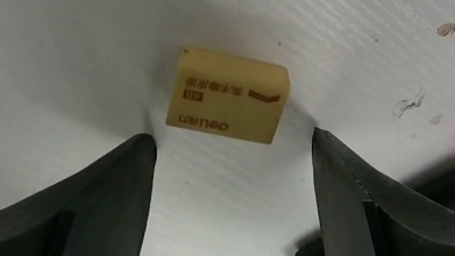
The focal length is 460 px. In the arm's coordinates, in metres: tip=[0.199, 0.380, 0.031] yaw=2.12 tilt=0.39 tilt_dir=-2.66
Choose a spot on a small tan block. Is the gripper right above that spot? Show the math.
Small tan block: at (227, 96)
Where the gripper would land: (232, 137)
Offset right in the image ≈ -0.001 m
Offset up in the image ≈ 0.024 m
Image right, in the arm's axes = (cos(yaw), sin(yaw)) = (cos(2.12), sin(2.12)) = (-0.522, 0.853)
Image up, in the arm's axes = (-sin(yaw), cos(yaw)) = (-0.853, -0.522)
Move = offset right * image right + offset up * image up = -0.001 * (-0.522, 0.853) + 0.024 * (-0.853, -0.522) = (-0.020, -0.013) m
Goal = tip + move = (0.199, 0.380) + (-0.020, -0.013) = (0.179, 0.367) m
Distance to move = sqrt((-0.020)^2 + (-0.013)^2) = 0.024 m
Lined up (within 0.02 m)? 0.024 >= 0.02, so no
